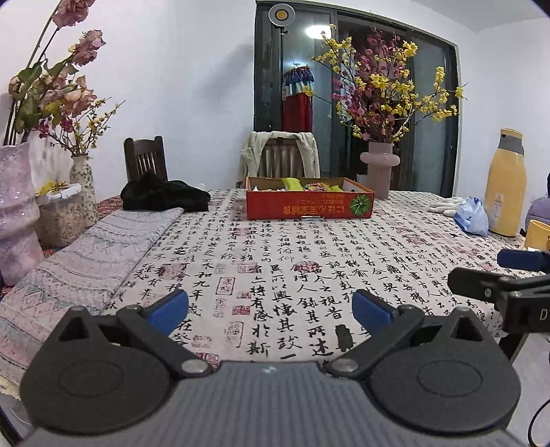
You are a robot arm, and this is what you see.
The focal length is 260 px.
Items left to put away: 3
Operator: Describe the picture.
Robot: A gripper faces a table with a patterned cloth, holding a red box, a dark garment and vases of flowers, with chairs behind it.
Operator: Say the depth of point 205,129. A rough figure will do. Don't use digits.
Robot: Two thousand six millimetres.
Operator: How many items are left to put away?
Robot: There are 3 items left to put away.
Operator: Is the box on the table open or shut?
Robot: open
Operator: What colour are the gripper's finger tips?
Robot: blue and black
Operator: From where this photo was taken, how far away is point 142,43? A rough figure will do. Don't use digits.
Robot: Nine hundred forty millimetres.
